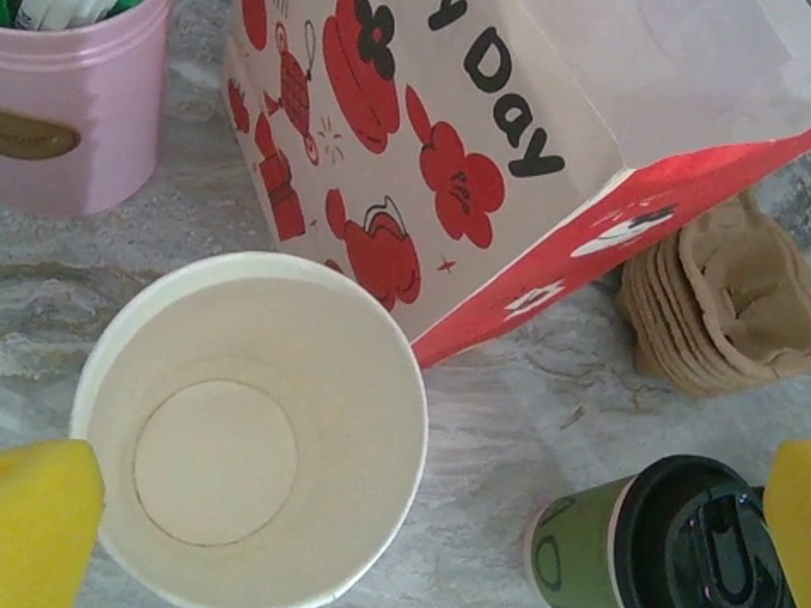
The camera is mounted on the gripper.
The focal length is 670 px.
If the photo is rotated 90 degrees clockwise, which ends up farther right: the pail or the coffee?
the pail
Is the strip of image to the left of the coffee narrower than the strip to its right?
no
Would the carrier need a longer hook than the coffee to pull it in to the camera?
yes
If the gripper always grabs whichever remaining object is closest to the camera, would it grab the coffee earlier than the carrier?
yes
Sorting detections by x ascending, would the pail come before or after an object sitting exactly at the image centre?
before
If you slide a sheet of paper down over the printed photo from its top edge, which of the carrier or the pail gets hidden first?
the pail
